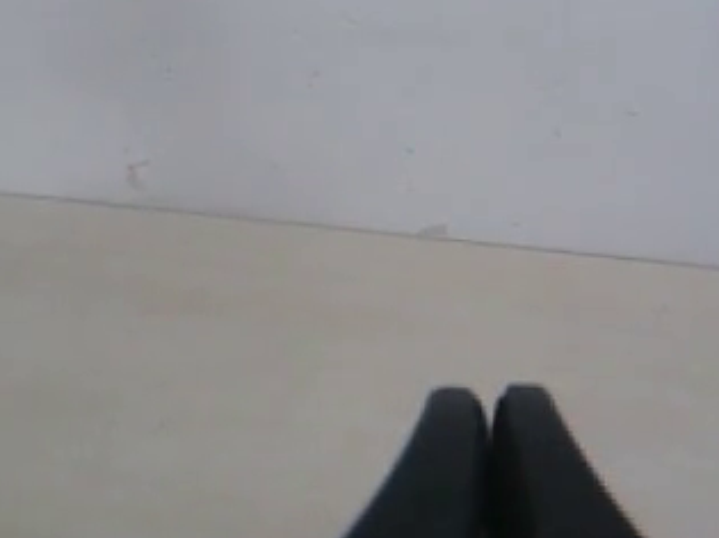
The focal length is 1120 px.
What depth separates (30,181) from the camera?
0.858m

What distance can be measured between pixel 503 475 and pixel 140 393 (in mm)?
586

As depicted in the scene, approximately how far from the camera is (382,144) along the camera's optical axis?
28.74 inches

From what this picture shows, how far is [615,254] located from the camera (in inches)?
28.25

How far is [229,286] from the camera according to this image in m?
0.744

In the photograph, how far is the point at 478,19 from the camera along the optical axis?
0.651 metres

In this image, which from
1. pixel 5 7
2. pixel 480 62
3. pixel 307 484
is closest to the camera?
pixel 307 484

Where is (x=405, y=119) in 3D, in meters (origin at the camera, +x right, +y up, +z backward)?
(0.028, 0.095, -0.712)

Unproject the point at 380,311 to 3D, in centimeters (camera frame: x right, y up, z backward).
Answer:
(1.3, -2.6, -70.2)

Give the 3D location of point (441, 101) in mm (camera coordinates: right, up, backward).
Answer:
(50, 104, -694)

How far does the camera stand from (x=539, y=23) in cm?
63.9

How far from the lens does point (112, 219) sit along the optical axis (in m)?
0.827

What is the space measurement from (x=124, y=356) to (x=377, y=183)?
191 mm

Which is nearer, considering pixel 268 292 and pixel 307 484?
pixel 307 484

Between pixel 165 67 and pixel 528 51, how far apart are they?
0.812ft

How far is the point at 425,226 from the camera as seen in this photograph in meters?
0.758

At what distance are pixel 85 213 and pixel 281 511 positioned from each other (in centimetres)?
34.5

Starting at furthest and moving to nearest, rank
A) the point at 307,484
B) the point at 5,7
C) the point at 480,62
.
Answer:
the point at 5,7 → the point at 480,62 → the point at 307,484

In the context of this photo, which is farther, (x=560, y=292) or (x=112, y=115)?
(x=112, y=115)

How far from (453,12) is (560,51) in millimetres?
68

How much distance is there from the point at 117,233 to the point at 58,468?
226 millimetres

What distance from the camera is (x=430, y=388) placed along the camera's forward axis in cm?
63.8
